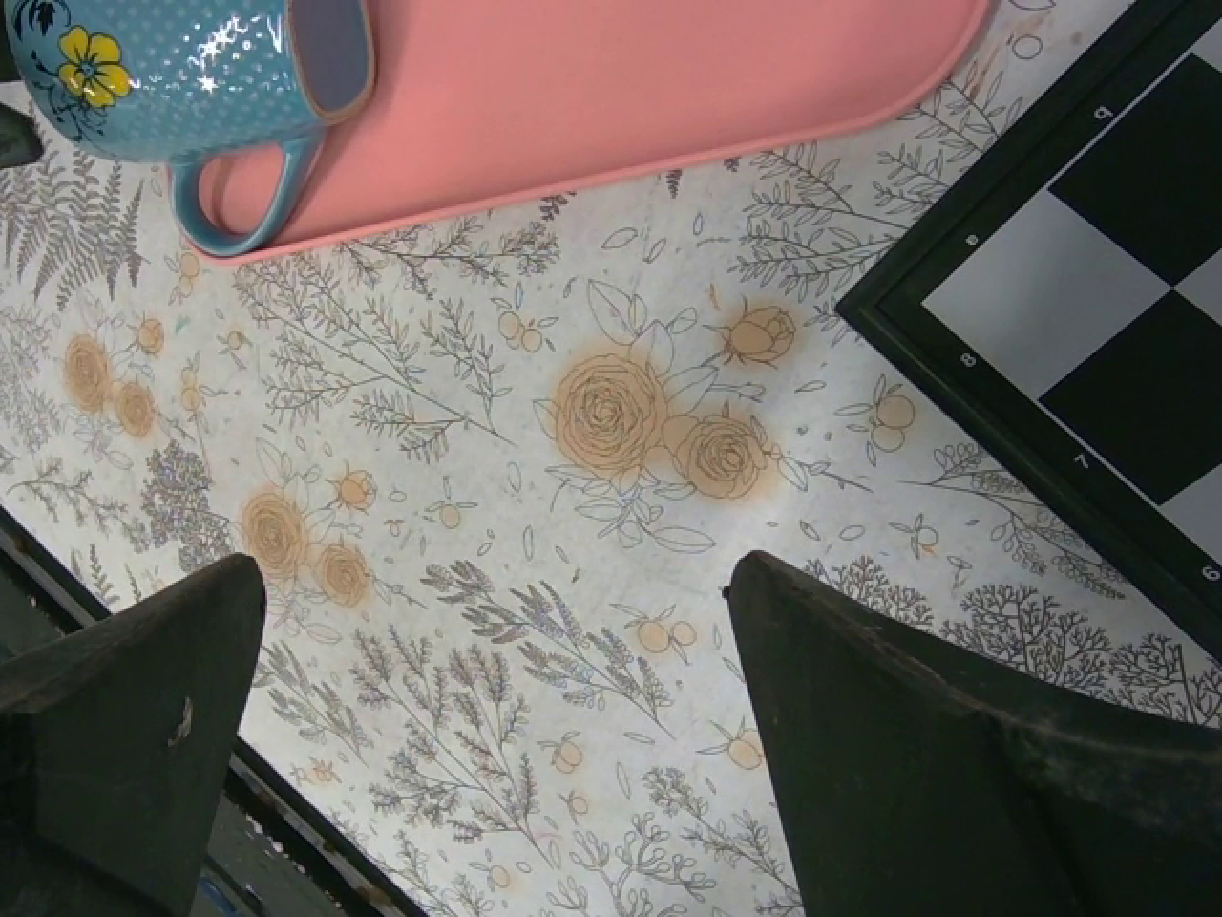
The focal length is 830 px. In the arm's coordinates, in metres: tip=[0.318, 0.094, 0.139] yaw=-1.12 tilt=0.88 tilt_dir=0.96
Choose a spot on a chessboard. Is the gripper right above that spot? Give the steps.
Chessboard: at (1079, 300)
Where the gripper would land: (716, 473)
Error right in the picture ≈ 0.092 m
Error up in the picture ≈ 0.049 m
Picture right, in the arm's axes = (cos(yaw), sin(yaw)) = (cos(-1.12), sin(-1.12)) = (0.436, -0.900)
Picture up, in the arm's axes = (-sin(yaw), cos(yaw)) = (0.900, 0.436)
Move = error right * picture right + error up * picture up = 0.092 * (0.436, -0.900) + 0.049 * (0.900, 0.436) = (0.084, -0.061) m
Target = tip + move = (0.318, 0.094) + (0.084, -0.061) = (0.402, 0.033) m
Length of the move = sqrt(0.084^2 + (-0.061)^2) = 0.104 m
Lined up (within 0.02 m)? 0.104 >= 0.02, so no
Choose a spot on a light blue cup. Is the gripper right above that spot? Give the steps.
Light blue cup: at (174, 81)
Where the gripper would land: (716, 473)
Error right in the picture ≈ -0.160 m
Error up in the picture ≈ 0.127 m
Picture right, in the arm's axes = (cos(yaw), sin(yaw)) = (cos(-1.12), sin(-1.12)) = (0.436, -0.900)
Picture up, in the arm's axes = (-sin(yaw), cos(yaw)) = (0.900, 0.436)
Move = error right * picture right + error up * picture up = -0.160 * (0.436, -0.900) + 0.127 * (0.900, 0.436) = (0.045, 0.199) m
Target = tip + move = (0.318, 0.094) + (0.045, 0.199) = (0.363, 0.293) m
Length of the move = sqrt(0.045^2 + 0.199^2) = 0.204 m
Lined up (within 0.02 m)? 0.204 >= 0.02, so no
